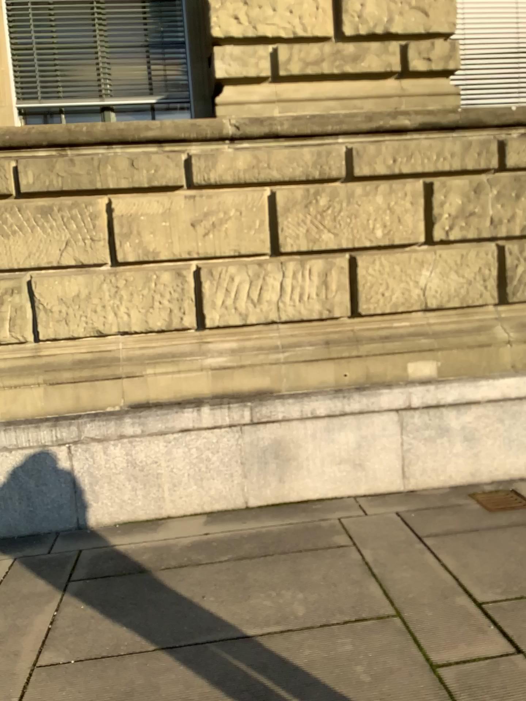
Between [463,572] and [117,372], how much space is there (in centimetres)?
254

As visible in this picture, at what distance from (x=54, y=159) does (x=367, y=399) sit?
9.08 feet

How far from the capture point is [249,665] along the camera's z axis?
2.39 metres

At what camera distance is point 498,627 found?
2568 mm

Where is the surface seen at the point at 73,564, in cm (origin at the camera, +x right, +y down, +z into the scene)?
(-111, 131, 342)

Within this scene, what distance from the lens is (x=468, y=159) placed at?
4230 millimetres

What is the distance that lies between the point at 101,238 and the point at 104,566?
7.11 ft

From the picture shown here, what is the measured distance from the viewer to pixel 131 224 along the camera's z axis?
13.4 feet

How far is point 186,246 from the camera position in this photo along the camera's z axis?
4.16m

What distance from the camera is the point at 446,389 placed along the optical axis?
14.1ft

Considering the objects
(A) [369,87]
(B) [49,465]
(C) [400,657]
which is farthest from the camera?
(A) [369,87]

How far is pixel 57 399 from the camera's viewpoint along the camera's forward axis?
159 inches

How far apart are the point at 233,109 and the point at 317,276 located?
4.43 ft

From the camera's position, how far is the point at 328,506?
405 centimetres

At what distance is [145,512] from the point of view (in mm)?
4090

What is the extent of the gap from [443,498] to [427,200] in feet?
7.14

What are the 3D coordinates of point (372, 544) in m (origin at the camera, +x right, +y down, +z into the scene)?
(0.66, 1.20, 3.42)

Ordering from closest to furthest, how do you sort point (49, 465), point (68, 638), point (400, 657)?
point (400, 657) → point (68, 638) → point (49, 465)

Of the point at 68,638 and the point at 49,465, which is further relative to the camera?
the point at 49,465

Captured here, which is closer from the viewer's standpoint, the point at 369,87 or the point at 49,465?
the point at 49,465

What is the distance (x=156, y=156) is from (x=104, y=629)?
297cm

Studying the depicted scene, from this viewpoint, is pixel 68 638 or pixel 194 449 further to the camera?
pixel 194 449

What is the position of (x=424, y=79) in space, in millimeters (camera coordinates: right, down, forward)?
(1228, -1987, 4359)
